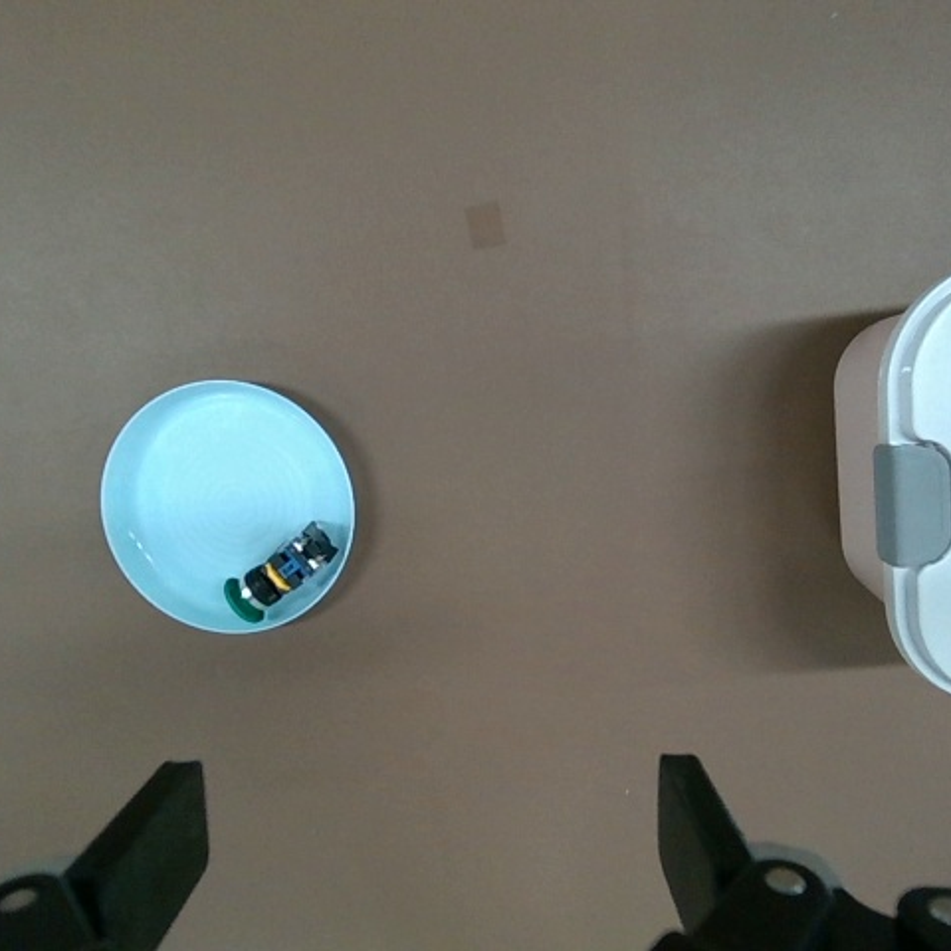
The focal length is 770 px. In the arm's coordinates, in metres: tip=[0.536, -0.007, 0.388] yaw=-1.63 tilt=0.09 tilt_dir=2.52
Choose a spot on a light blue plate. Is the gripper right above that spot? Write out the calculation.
Light blue plate: pixel (222, 470)
Spot straight below the gripper: (498, 479)
Error right in the image ≈ -0.201 m
Error up in the image ≈ 0.010 m
Image right, in the arm's axes = (cos(yaw), sin(yaw)) = (cos(-1.63), sin(-1.63)) = (-0.059, -0.998)
Image up, in the arm's axes = (-sin(yaw), cos(yaw)) = (0.998, -0.059)
Move = error right × image right + error up × image up = -0.201 × (-0.059, -0.998) + 0.010 × (0.998, -0.059) = (0.022, 0.200) m
Goal = tip + move = (0.536, -0.007) + (0.022, 0.200) = (0.558, 0.193) m
Distance to move = √(0.022² + 0.200²) = 0.201 m
Lined up (within 0.02 m)? 0.201 ≥ 0.02, so no
